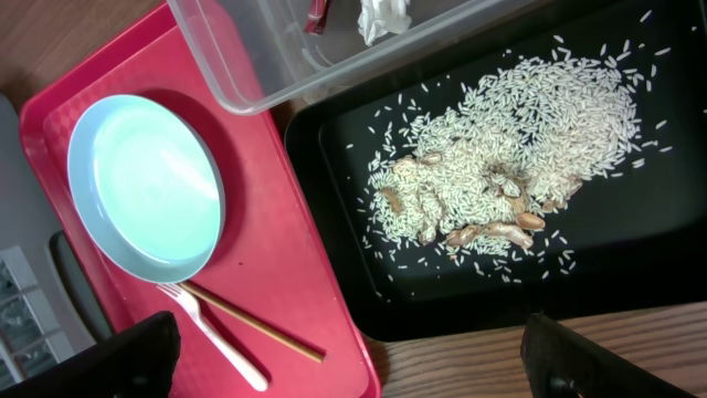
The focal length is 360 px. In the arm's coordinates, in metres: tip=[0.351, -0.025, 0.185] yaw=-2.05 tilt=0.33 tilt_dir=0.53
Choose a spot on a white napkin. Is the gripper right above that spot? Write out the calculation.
White napkin: at (383, 18)
Going straight down, the gripper lands at: (422, 184)
Offset right in the image ≈ -0.028 m
Offset up in the image ≈ 0.112 m
Image right, in the arm's axes = (cos(yaw), sin(yaw)) = (cos(-2.05), sin(-2.05)) = (-0.461, -0.887)
Image up, in the arm's axes = (-sin(yaw), cos(yaw)) = (0.887, -0.461)
Move = offset right × image right + offset up × image up = -0.028 × (-0.461, -0.887) + 0.112 × (0.887, -0.461) = (0.112, -0.027) m
New position = tip + move = (0.351, -0.025) + (0.112, -0.027) = (0.463, -0.052) m
Distance to move = √(0.112² + (-0.027)²) = 0.115 m
Lined up (within 0.02 m)? 0.115 ≥ 0.02, so no
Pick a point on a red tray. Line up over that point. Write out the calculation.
Red tray: at (268, 272)
Going straight down, the gripper lands at: (422, 184)
Offset right in the image ≈ -0.139 m
Offset up in the image ≈ -0.096 m
Image right, in the arm's axes = (cos(yaw), sin(yaw)) = (cos(-2.05), sin(-2.05)) = (-0.461, -0.887)
Image up, in the arm's axes = (-sin(yaw), cos(yaw)) = (0.887, -0.461)
Move = offset right × image right + offset up × image up = -0.139 × (-0.461, -0.887) + (-0.096) × (0.887, -0.461) = (-0.021, 0.168) m
New position = tip + move = (0.351, -0.025) + (-0.021, 0.168) = (0.330, 0.143) m
Distance to move = √((-0.021)² + 0.168²) = 0.169 m
Lined up before moving (within 0.02 m)? 0.169 ≥ 0.02, so no
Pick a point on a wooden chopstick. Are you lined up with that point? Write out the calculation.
Wooden chopstick: at (315, 355)
Going straight down, the gripper lands at: (422, 184)
Offset right in the image ≈ -0.093 m
Offset up in the image ≈ -0.175 m
Image right, in the arm's axes = (cos(yaw), sin(yaw)) = (cos(-2.05), sin(-2.05)) = (-0.461, -0.887)
Image up, in the arm's axes = (-sin(yaw), cos(yaw)) = (0.887, -0.461)
Move = offset right × image right + offset up × image up = -0.093 × (-0.461, -0.887) + (-0.175) × (0.887, -0.461) = (-0.112, 0.163) m
New position = tip + move = (0.351, -0.025) + (-0.112, 0.163) = (0.239, 0.138) m
Distance to move = √((-0.112)² + 0.163²) = 0.198 m
Lined up (within 0.02 m)? 0.198 ≥ 0.02, so no
